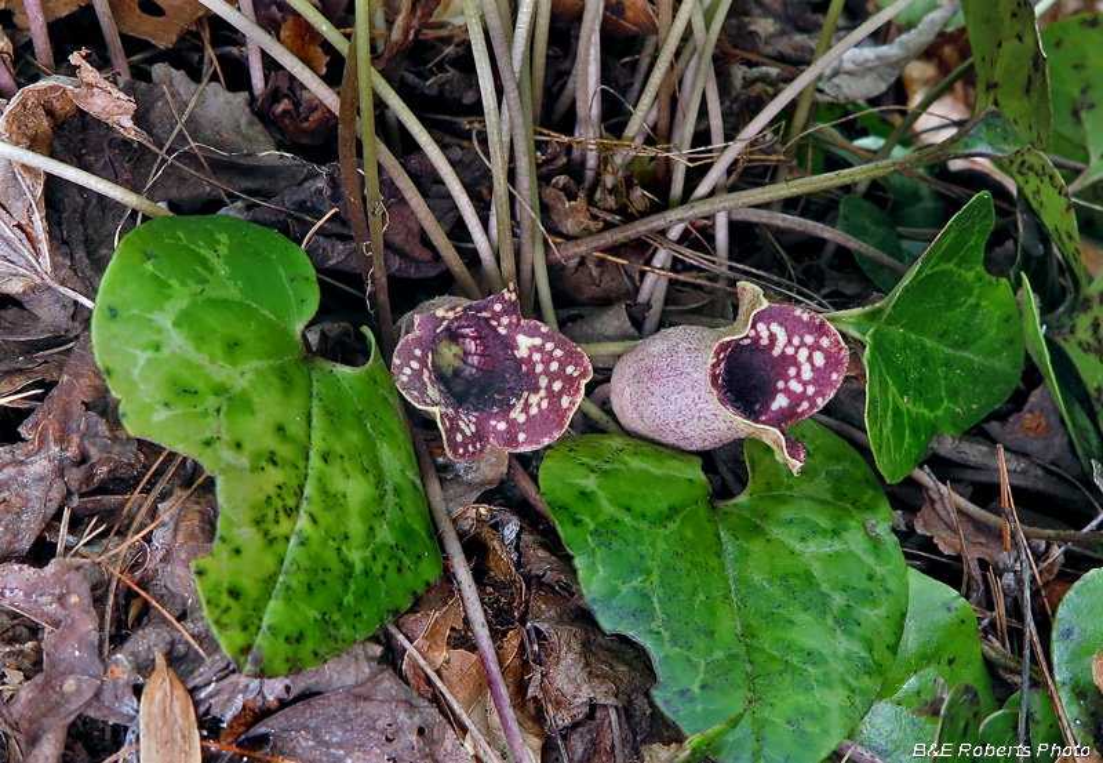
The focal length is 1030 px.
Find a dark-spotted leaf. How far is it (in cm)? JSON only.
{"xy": [266, 436], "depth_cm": 15.9}
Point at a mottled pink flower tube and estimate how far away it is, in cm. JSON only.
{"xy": [732, 380], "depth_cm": 18.7}
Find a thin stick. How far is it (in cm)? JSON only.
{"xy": [746, 200], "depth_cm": 20.1}
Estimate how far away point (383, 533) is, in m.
0.167
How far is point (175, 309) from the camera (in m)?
0.159
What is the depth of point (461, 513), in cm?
18.6
